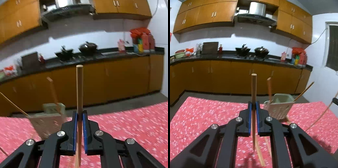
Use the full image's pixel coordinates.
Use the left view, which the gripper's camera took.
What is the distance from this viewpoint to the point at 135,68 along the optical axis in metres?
1.41

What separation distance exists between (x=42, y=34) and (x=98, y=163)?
2.11 meters

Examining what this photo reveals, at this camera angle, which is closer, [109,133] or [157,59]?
[109,133]

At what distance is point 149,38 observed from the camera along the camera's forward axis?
142.1 centimetres

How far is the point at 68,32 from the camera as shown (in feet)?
5.67

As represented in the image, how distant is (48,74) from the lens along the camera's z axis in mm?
1412

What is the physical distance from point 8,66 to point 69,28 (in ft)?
5.38

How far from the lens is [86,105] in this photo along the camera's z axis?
1.61m

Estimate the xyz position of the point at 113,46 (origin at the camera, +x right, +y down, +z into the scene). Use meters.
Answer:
(0.586, -0.733, 1.832)

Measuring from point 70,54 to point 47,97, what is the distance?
77.1cm

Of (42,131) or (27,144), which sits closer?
(27,144)

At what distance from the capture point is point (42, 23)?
4.613 ft

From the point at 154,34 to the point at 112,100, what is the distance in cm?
155.1

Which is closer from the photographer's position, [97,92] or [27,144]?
[27,144]

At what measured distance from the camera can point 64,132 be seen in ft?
0.25

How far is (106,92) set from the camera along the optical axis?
5.037 feet

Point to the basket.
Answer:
(47, 114)

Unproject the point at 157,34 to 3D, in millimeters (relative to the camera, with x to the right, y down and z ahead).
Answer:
(1376, -943, 1335)
